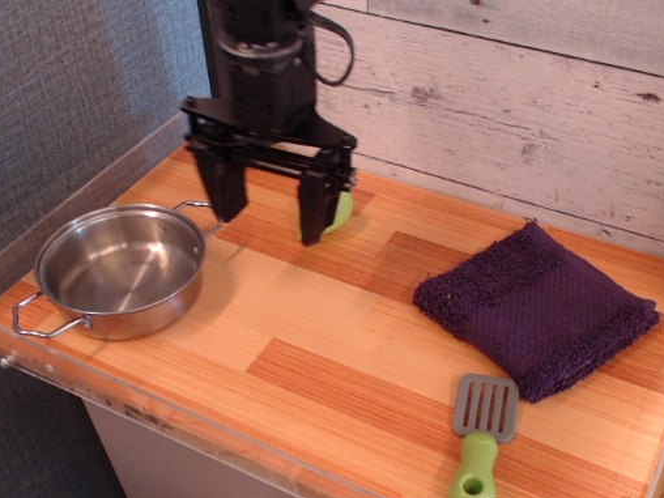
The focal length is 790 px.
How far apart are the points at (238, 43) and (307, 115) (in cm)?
5.7
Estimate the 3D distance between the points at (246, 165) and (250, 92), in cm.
4.9
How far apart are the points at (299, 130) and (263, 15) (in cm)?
6.3
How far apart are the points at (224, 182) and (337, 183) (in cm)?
7.2
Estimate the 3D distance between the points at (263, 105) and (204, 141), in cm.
4.9
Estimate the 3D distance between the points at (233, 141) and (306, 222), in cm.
6.1
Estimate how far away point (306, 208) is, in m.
0.427
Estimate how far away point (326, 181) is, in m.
0.414
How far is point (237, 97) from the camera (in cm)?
40.3
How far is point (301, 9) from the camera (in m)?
0.374
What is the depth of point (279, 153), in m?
0.431
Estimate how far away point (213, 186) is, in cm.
44.3
